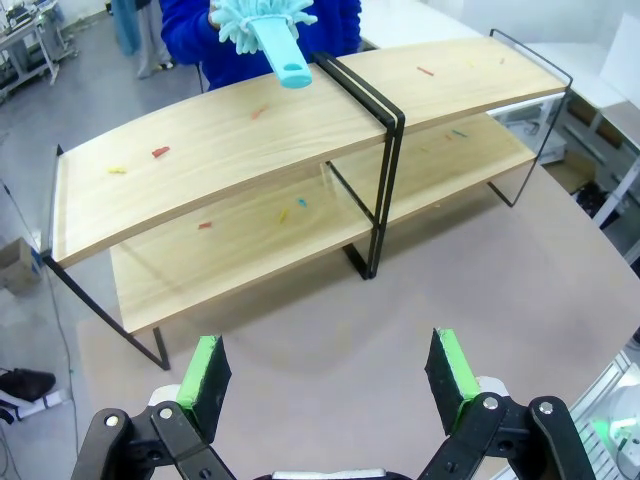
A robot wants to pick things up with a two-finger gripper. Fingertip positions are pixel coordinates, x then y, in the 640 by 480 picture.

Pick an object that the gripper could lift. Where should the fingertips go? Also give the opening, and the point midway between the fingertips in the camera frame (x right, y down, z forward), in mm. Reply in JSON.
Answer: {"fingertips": [[333, 97], [375, 83]], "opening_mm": 69, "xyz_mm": [44, -200, 439]}

